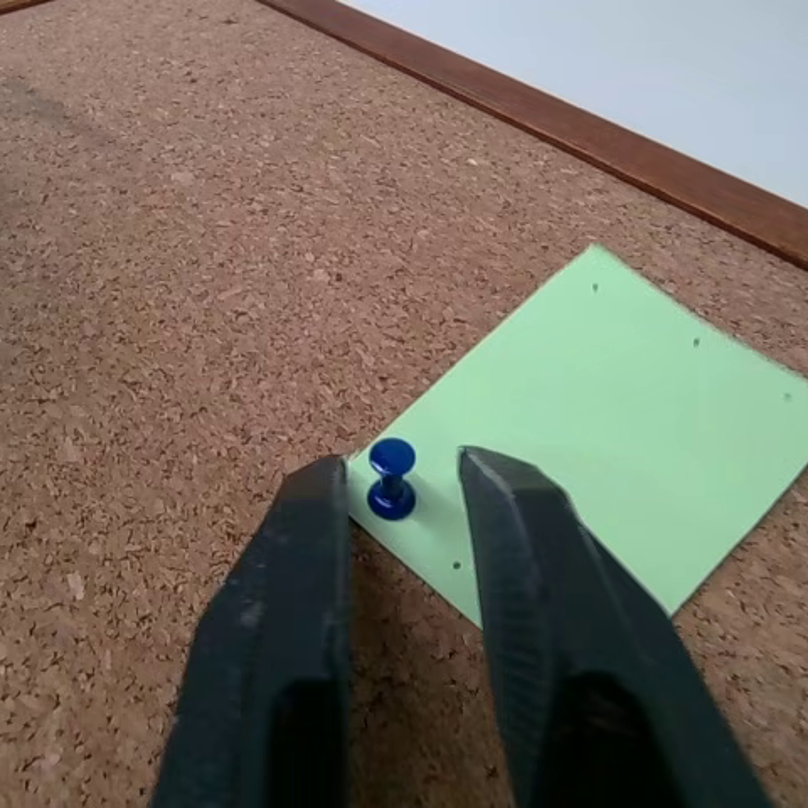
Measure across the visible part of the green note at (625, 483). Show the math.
True size ~ 5.4 cm
Opposite edges: (473, 348), (718, 566)
Size in the image = sqrt((718 - 473)**2 + (566 - 348)**2) = 328 px
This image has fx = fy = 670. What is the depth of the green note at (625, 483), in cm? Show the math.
Distance from the camera = focal length * true size / size in the image = 670 * 5.4 / 328 = 11.0 cm
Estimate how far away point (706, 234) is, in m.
0.15
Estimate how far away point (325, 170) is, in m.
0.17
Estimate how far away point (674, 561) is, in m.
0.10
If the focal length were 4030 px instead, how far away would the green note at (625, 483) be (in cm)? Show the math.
Distance from the camera = focal length * true size / size in the image = 4030 * 5.4 / 328 = 66.3 cm
